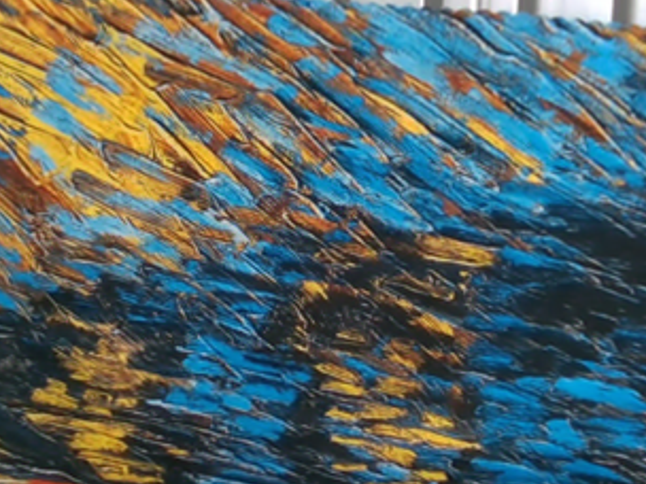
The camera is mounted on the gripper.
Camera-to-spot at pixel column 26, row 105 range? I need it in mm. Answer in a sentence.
Along the camera's viewing axis, the spot at pixel column 26, row 105 is 438 mm out.

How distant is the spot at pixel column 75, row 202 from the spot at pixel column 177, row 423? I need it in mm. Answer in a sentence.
Measured in 3D, the distance from the spot at pixel column 177, row 423 to the spot at pixel column 75, row 202 is 111 mm.

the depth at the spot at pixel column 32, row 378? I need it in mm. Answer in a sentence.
The range from the camera to the spot at pixel column 32, row 378 is 436 mm.

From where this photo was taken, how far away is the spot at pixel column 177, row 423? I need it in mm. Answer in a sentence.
Seen from the camera, the spot at pixel column 177, row 423 lies at a depth of 435 mm.

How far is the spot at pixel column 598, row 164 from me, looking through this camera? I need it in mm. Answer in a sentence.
The spot at pixel column 598, row 164 sits 427 mm from the camera.

